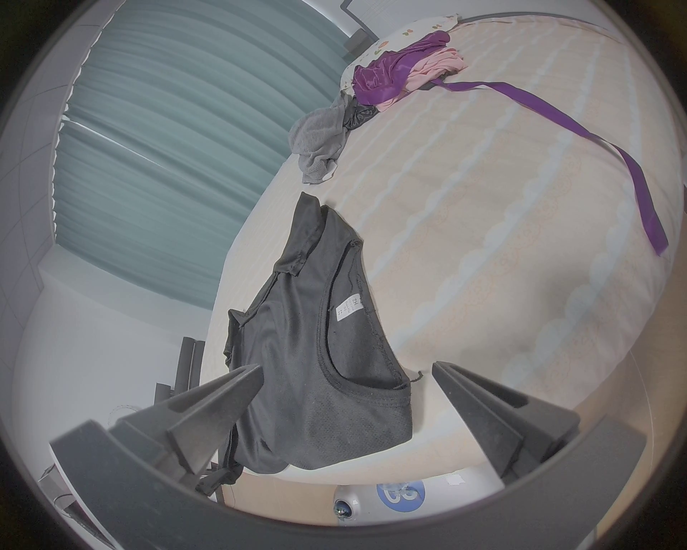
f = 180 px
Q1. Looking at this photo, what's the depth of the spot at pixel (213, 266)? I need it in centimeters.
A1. 184.4 centimeters

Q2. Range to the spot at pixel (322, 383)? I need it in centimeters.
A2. 16.5 centimeters

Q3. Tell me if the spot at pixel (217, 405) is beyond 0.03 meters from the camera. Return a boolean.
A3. True

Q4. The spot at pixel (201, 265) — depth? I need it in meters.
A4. 1.783 meters

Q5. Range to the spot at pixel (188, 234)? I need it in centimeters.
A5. 149.3 centimeters

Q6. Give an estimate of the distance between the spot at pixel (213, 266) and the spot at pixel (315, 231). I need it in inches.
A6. 82.9 inches

